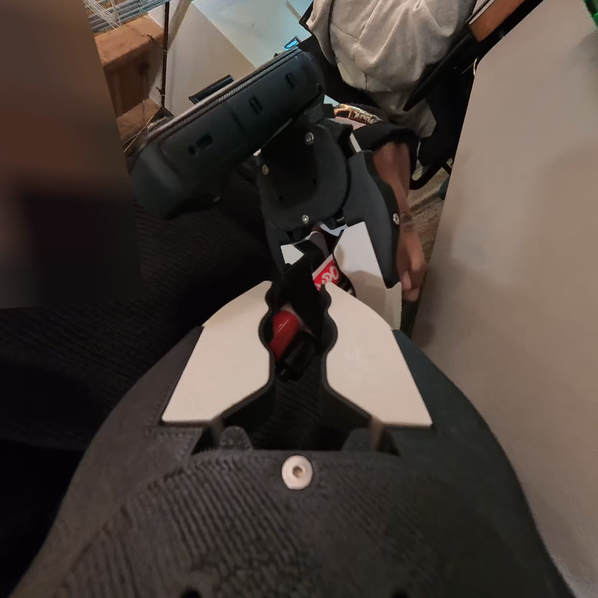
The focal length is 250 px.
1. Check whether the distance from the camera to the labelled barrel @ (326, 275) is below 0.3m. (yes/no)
Yes
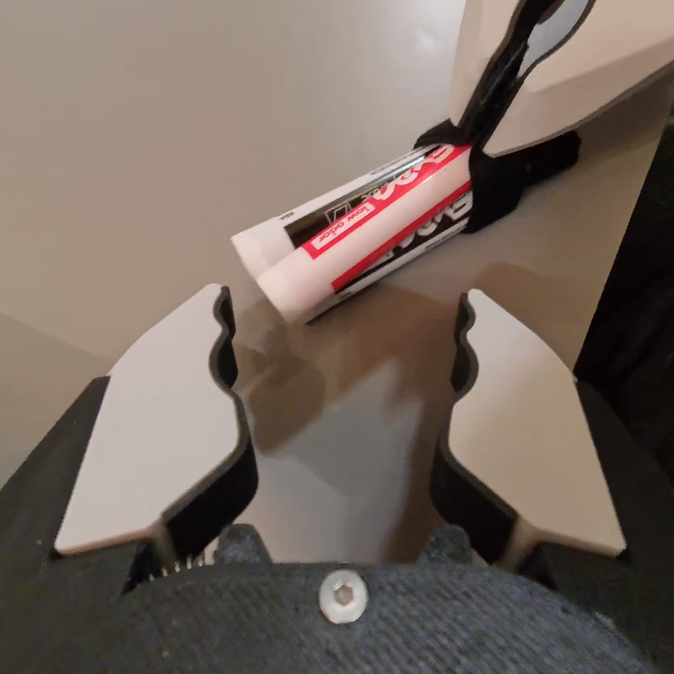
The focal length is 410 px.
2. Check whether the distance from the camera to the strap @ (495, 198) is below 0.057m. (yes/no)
No
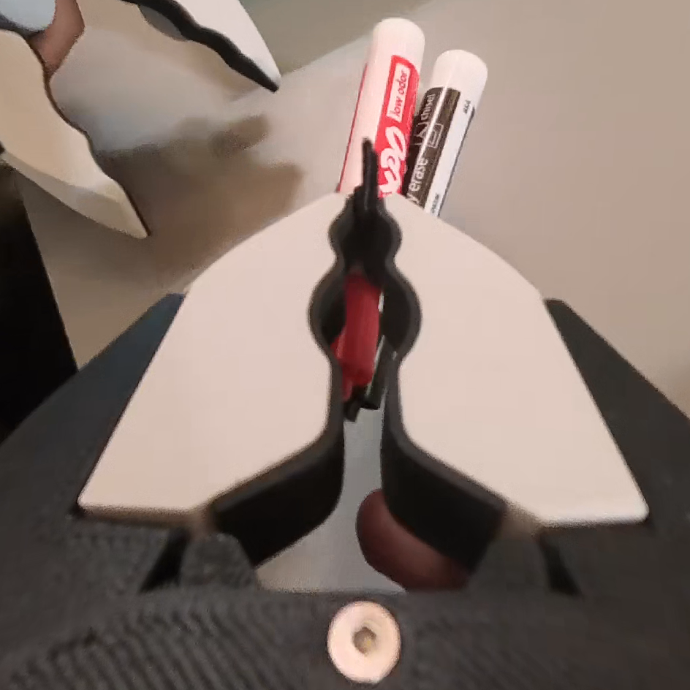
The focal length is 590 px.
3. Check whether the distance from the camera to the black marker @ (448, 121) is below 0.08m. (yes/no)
No
